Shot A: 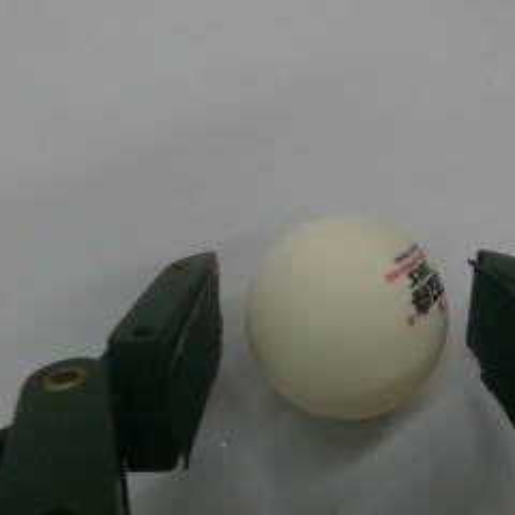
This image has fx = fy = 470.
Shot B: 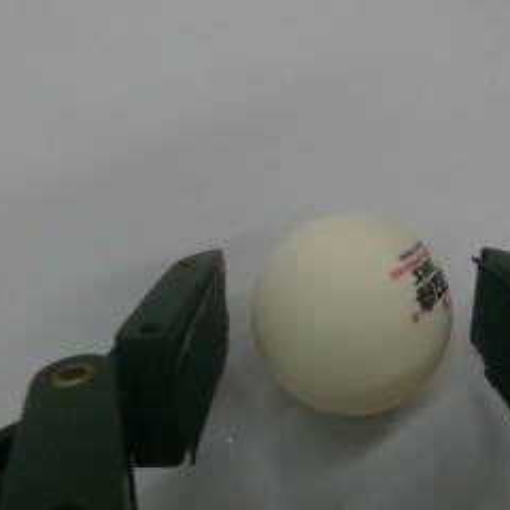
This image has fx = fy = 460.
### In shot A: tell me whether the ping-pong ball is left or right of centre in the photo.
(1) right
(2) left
1

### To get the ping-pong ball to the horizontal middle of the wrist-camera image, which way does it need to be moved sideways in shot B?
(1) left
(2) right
1

